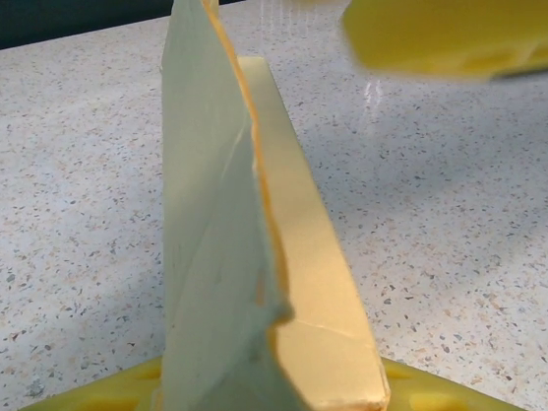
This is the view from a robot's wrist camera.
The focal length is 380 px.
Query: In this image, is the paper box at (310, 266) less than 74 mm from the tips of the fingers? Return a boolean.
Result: True
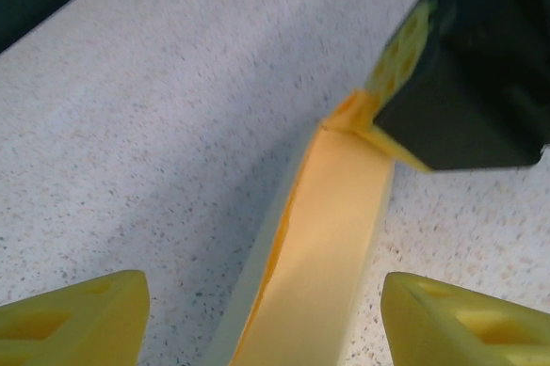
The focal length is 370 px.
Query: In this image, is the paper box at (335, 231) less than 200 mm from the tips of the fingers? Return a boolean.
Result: True
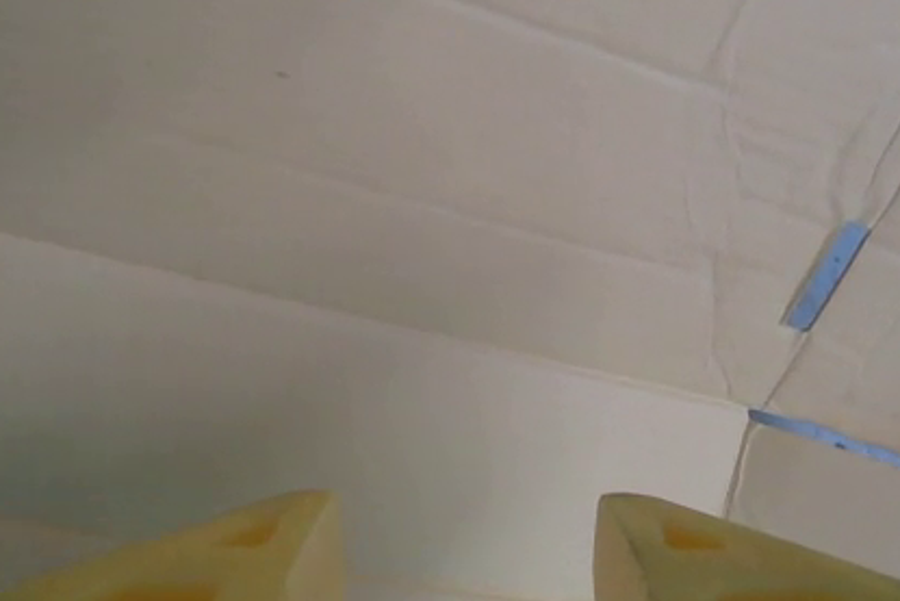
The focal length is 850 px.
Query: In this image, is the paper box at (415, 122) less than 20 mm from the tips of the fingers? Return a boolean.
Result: False
